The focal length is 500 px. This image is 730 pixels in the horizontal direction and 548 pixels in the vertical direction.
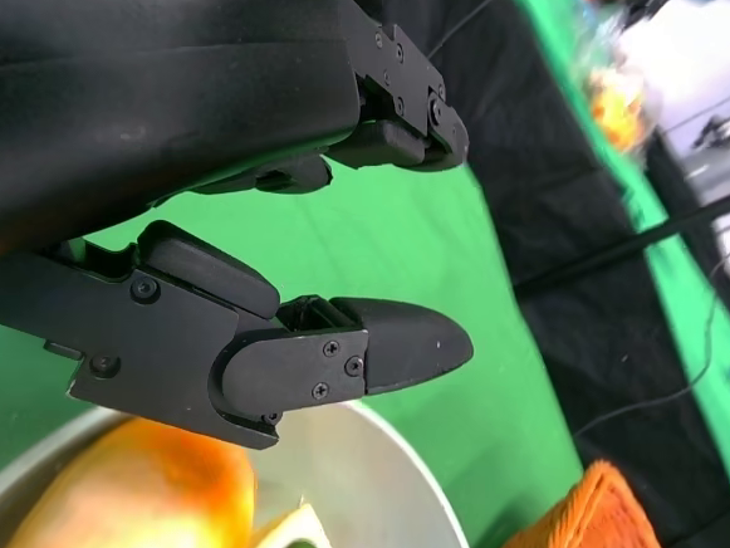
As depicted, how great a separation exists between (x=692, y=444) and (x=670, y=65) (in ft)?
3.45

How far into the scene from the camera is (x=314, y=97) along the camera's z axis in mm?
89

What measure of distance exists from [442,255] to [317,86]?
385 mm

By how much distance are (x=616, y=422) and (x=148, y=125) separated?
0.88m

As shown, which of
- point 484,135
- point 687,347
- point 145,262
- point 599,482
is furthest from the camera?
point 484,135

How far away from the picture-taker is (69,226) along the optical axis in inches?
2.80

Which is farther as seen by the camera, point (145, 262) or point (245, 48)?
point (145, 262)

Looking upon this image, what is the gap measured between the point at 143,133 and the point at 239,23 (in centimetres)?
2.4

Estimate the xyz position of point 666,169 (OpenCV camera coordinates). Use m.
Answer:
(0.650, -0.226, 1.038)

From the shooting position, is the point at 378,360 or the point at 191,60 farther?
the point at 378,360

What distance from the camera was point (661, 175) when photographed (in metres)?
1.01

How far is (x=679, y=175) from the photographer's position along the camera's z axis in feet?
3.52

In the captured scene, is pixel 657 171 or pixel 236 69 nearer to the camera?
pixel 236 69

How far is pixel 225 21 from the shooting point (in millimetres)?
76

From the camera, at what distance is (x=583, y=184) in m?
0.78

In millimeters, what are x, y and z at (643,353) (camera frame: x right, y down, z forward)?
(434, 124, 754)

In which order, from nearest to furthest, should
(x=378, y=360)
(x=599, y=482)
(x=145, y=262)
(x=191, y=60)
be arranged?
(x=191, y=60) → (x=145, y=262) → (x=378, y=360) → (x=599, y=482)

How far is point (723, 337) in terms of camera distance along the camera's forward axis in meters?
0.81

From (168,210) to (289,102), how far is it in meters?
0.22

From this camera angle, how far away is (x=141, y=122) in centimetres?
6.9

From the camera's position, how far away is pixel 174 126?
7.2cm

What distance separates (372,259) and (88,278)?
30.8 centimetres

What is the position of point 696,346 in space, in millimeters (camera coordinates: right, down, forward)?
(505, 110, 735)
